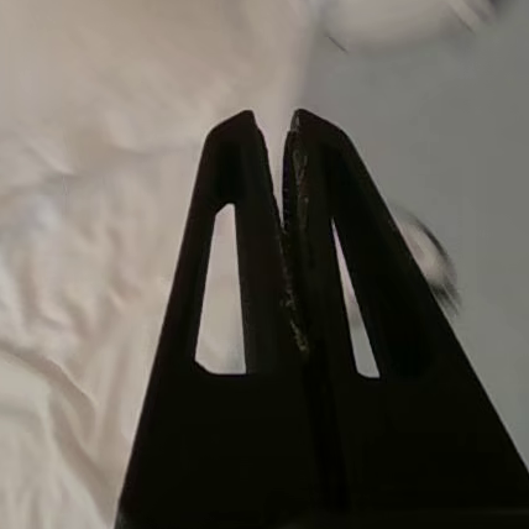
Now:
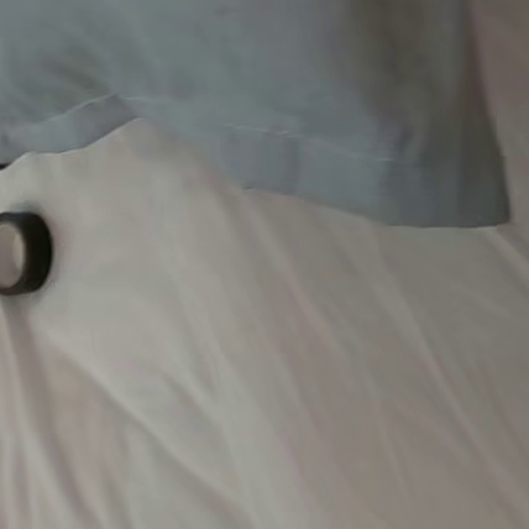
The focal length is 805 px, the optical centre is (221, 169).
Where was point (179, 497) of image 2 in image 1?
out of view
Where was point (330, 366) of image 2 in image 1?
out of view
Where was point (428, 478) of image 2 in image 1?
out of view
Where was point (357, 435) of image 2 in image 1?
out of view
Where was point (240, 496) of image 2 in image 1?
out of view
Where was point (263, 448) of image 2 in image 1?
out of view
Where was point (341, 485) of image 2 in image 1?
out of view
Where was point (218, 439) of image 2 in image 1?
out of view
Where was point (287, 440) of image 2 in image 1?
out of view
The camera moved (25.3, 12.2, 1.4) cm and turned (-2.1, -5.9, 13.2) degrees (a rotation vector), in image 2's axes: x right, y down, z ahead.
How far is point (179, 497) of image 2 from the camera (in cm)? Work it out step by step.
Match in image 1: out of view, so can't triangulate
Estimated depth ~ 41.1 cm
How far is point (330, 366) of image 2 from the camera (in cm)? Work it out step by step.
Match in image 1: out of view, so can't triangulate
Estimated depth ~ 35.5 cm
